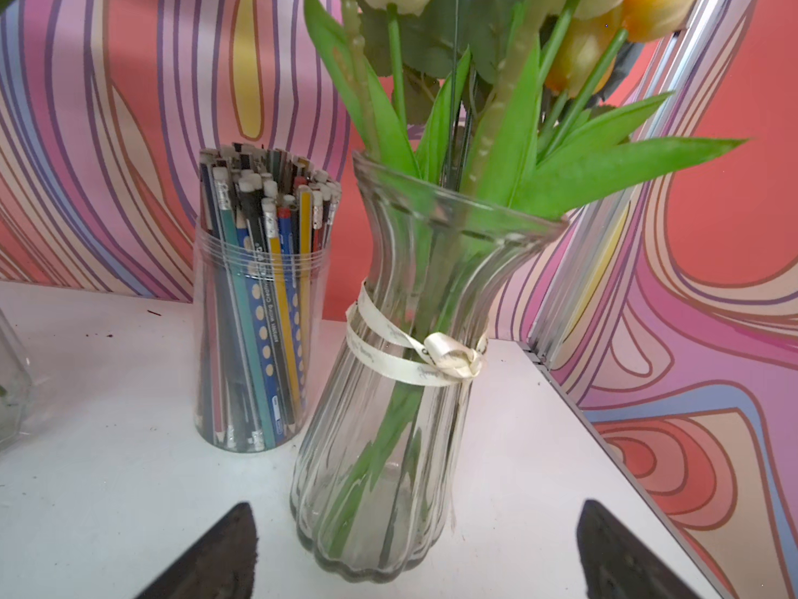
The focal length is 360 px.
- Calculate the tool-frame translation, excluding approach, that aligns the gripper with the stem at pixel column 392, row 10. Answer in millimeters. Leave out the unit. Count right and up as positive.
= [-13, 127]
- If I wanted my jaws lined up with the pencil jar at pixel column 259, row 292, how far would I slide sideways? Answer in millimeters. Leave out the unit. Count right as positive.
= -99
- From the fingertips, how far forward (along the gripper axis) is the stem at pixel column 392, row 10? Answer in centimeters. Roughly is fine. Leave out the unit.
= 13
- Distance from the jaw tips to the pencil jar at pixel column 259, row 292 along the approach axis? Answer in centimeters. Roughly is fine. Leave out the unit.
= 14
